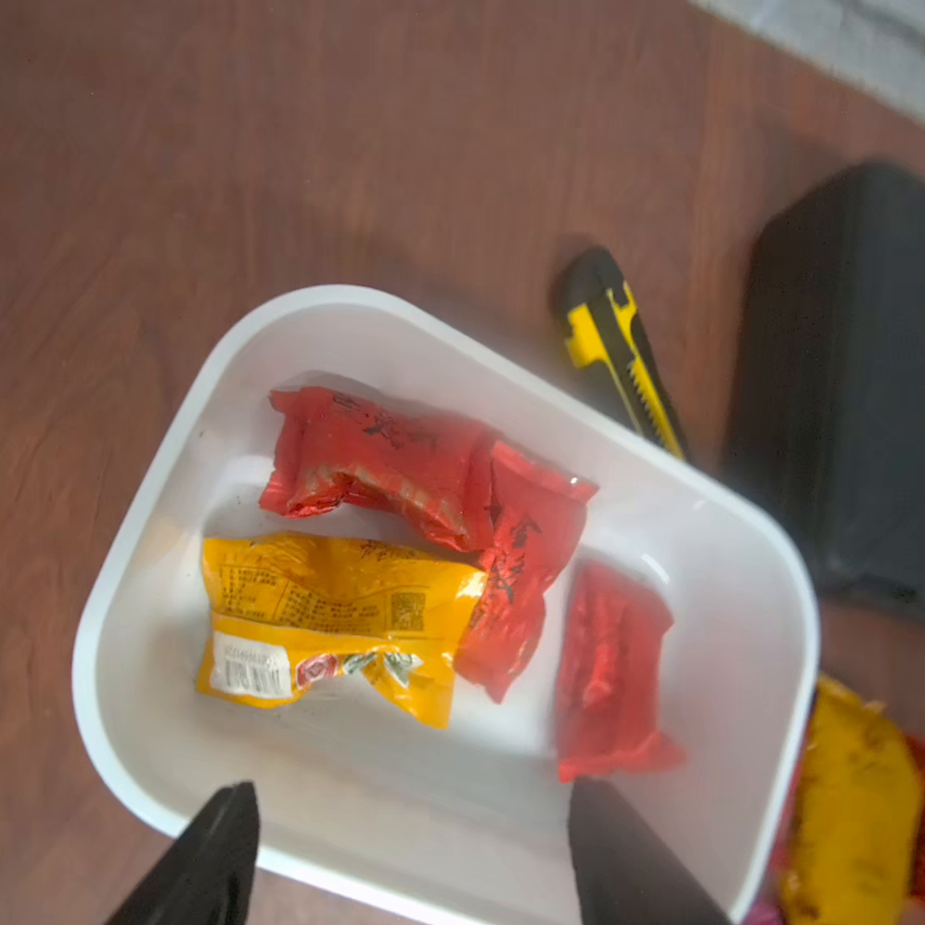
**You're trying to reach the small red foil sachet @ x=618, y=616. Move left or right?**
right

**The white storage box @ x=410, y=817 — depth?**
8.4 inches

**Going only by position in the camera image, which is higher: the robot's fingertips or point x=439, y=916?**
the robot's fingertips

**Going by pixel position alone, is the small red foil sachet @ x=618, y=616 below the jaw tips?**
no

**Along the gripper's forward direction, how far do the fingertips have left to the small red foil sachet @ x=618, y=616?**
5.2 inches

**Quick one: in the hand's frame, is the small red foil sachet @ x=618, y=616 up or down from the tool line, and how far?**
2.7 inches down

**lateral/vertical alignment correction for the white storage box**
0.1 inches to the left, 4.6 inches down

